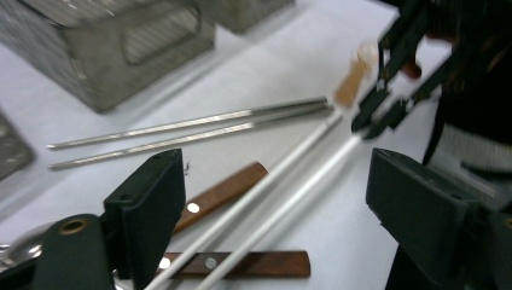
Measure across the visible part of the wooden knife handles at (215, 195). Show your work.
Physical span ~ 1.4 cm
Edge pixels: (211, 187), (221, 205)
Span in the image = sqrt((221 - 211)**2 + (205 - 187)**2) = 21 px
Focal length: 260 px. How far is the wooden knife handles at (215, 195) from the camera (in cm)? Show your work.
Depth = focal length * physical span / span in the image = 260 * 1.4 / 21 = 17.3 cm
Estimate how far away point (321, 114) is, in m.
0.261
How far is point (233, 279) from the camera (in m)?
0.156
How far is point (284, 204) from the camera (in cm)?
19.3
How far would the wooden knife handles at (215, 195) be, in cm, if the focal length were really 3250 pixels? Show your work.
Depth = focal length * physical span / span in the image = 3250 * 1.4 / 21 = 216.7 cm
